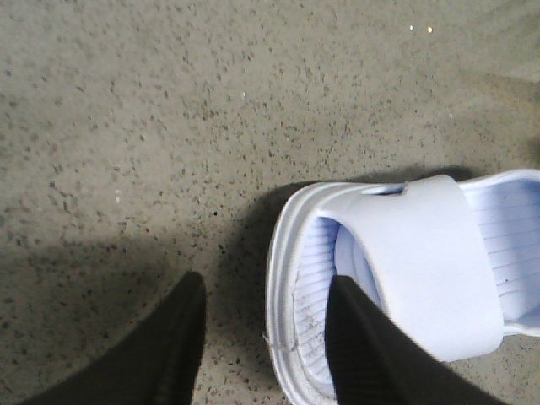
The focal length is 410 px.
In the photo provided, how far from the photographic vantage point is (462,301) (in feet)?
0.635

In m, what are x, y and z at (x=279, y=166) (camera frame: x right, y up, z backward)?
(0.005, 0.010, -0.222)

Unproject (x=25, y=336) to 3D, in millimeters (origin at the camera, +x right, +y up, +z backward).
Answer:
(-82, -50, -140)

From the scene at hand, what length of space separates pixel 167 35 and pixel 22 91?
0.070 metres

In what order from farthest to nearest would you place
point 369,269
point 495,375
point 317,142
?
1. point 495,375
2. point 317,142
3. point 369,269

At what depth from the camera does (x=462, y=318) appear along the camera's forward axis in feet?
0.626

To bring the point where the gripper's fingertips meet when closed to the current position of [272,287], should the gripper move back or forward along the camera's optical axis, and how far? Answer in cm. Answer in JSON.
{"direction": "forward", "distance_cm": 5.4}

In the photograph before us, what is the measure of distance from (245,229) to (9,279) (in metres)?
0.096

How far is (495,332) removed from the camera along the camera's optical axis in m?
0.199

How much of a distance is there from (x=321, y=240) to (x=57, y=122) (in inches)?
4.70

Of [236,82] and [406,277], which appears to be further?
[236,82]

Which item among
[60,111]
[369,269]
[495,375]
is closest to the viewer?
[60,111]

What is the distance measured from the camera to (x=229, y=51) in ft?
0.713

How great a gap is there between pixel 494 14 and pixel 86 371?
0.508 metres

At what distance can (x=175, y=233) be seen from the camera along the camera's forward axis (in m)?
0.179

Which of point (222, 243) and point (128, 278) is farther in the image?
point (222, 243)

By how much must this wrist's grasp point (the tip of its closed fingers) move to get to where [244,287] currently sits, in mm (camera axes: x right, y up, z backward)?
(-12, -14, -77)

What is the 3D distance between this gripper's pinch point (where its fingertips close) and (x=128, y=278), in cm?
7.3

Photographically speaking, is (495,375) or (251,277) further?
(495,375)

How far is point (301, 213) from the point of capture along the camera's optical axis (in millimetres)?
182

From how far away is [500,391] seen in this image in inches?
11.86

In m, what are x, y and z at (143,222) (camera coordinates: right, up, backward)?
(-0.052, -0.015, -0.172)

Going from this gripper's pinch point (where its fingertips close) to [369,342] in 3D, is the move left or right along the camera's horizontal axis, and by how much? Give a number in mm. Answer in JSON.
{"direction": "right", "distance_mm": 20}

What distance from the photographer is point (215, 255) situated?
7.39 inches

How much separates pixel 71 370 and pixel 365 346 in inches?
4.43

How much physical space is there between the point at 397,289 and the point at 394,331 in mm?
100

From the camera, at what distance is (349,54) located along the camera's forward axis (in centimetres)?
27.9
